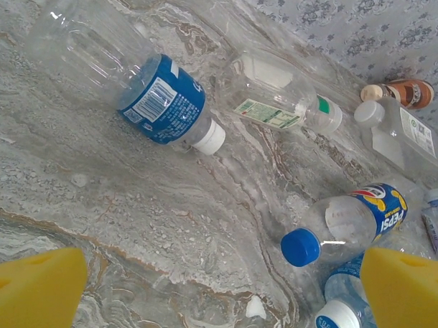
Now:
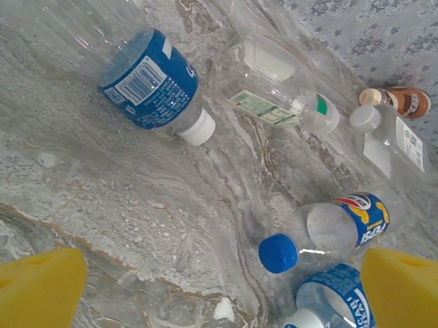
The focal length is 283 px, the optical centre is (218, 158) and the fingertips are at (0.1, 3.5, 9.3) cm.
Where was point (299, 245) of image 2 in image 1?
[320, 237]
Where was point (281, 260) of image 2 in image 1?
[304, 253]
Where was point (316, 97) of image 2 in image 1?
[316, 98]
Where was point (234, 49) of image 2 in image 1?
[234, 64]
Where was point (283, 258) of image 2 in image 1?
[305, 251]
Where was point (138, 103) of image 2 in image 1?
[154, 120]
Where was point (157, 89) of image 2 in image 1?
[170, 105]
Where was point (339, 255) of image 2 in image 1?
[360, 244]
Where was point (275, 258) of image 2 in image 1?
[297, 251]
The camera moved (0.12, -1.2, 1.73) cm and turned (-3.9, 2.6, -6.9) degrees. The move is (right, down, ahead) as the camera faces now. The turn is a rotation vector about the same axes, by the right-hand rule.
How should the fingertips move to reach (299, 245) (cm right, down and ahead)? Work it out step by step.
In image 1: (320, 237)
Lens distortion: small
Corrected for the turn = (320, 237) rotated by (3.9, -2.6, 6.9) degrees = (295, 226)
Parallax in y = 226 - 245 = -19 px
Pixels from centre = 226 - 158 = 68 px
Depth = (focal length * move down - pixels from centre * move ahead) / parallax = (283 * (-1.2) - 68 * 1.73) / (-19) = (-339.6 - 117.64) / (-19) = -457.24 / (-19) = 24.1 cm
Right of the camera = (x - centre x) * depth / focal length = (299 - 218) * 24.1 / 283 = 6.9 cm
Down from the camera = (y - centre y) * depth / focal length = (245 - 158) * 24.1 / 283 = 7.4 cm
Offset = (right, down, depth) - fingertips = (6.9, 7.4, 24.1) - (0.1, 3.5, 9.3) = (6.8, 3.9, 14.8) cm
If I closed now, would that point be between the fingertips? no
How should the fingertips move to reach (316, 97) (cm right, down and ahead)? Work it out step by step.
In image 1: (316, 98)
Lens distortion: small
Corrected for the turn = (316, 98) rotated by (3.9, -2.6, 6.9) degrees = (311, 90)
Parallax in y = 90 - 97 = -7 px, too small to triangulate
Estimated depth ≈ 30.9 cm
Right of the camera = (x - centre x) * depth / focal length = (316 - 218) * 30.9 / 283 = 10.7 cm
Down from the camera = (y - centre y) * depth / focal length = (97 - 158) * 30.9 / 283 = -6.7 cm
Offset = (right, down, depth) - fingertips = (10.7, -6.7, 30.9) - (0.1, 3.5, 9.3) = (10.6, -10.2, 21.6) cm
If I closed now, would that point be between the fingertips? no
